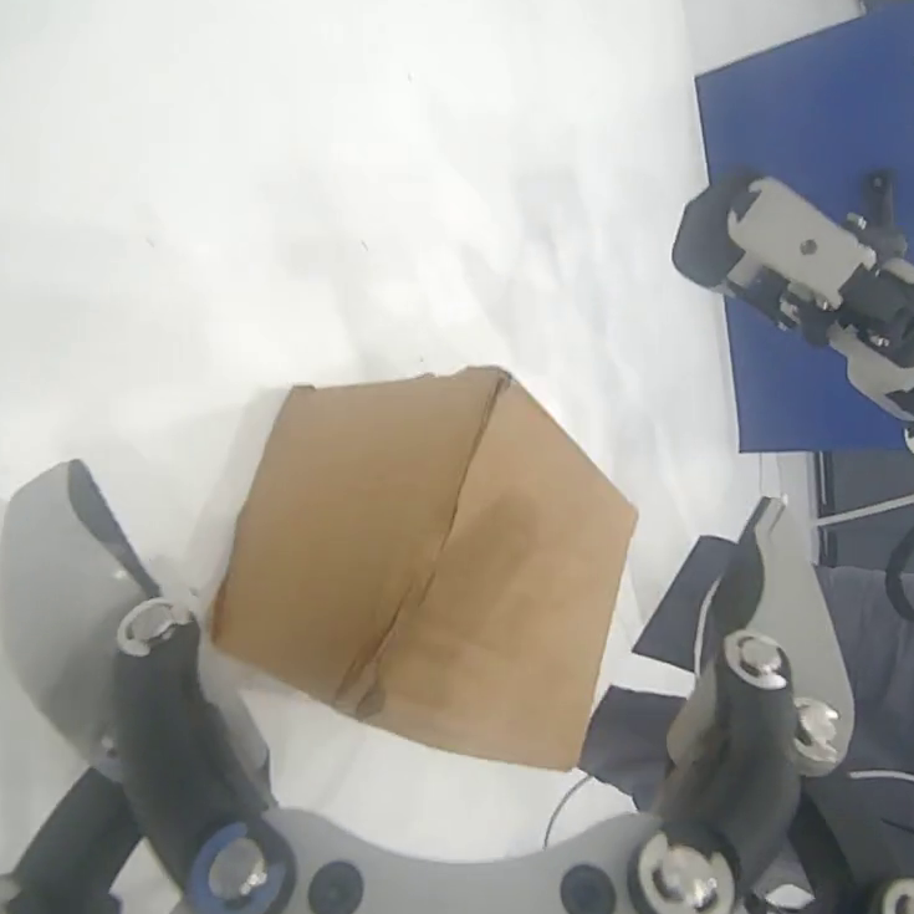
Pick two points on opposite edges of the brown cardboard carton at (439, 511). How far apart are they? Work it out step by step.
True size ≈ 8.3 cm
Endpoints: (384, 726), (477, 368)
Apparent size = √((477 - 384)² + (726 - 368)²) = 370 px
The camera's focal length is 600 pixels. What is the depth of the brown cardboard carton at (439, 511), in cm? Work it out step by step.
Distance from the camera = focal length · true size / apparent size = 600 · 8.3 / 370 = 13.5 cm
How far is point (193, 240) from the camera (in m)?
0.165
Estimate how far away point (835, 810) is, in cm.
7.7
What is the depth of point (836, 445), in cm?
61.8
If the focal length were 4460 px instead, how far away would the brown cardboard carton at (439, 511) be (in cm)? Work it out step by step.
Distance from the camera = focal length · true size / apparent size = 4460 · 8.3 / 370 = 100.0 cm
